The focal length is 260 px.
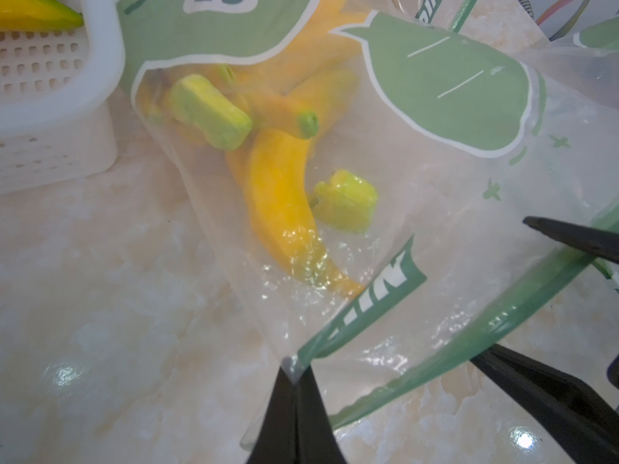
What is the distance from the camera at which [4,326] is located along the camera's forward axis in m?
0.15

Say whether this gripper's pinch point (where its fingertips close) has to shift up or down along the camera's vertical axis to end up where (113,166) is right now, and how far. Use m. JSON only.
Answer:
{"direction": "up", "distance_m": 0.096}

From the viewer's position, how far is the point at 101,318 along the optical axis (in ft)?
0.56

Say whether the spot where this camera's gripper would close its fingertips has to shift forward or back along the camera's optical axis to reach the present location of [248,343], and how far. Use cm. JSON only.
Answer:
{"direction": "forward", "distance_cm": 9.3}

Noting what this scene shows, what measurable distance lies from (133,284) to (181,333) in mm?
47

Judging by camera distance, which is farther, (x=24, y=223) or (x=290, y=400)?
(x=24, y=223)

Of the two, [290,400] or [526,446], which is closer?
[290,400]

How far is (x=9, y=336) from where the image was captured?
15.5 cm

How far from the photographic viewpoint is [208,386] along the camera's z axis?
177mm

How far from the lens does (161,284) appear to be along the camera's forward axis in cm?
18.4

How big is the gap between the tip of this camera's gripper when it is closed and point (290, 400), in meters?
0.02

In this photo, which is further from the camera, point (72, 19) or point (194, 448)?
point (72, 19)

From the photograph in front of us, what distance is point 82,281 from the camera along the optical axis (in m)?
0.17

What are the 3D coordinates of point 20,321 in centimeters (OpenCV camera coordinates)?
(-18.5, 5.3, 15.8)

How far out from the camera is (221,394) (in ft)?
0.58

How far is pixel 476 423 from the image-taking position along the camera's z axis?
221 mm

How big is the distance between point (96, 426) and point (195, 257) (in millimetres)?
111

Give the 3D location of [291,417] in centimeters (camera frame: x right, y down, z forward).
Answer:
(-0.5, 4.5, 6.8)

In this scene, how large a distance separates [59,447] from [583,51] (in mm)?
600

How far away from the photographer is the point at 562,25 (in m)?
0.44

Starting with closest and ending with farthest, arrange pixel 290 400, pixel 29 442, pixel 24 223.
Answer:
pixel 290 400
pixel 29 442
pixel 24 223

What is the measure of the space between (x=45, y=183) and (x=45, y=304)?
0.08m

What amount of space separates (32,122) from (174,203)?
105 mm

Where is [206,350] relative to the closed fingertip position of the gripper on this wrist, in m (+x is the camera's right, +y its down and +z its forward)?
(-0.068, 0.030, 0.085)

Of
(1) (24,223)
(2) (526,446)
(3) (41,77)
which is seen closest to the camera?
(1) (24,223)

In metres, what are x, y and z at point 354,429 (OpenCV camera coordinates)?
(0.032, 0.135, 0.195)

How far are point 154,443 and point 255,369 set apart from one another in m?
0.07
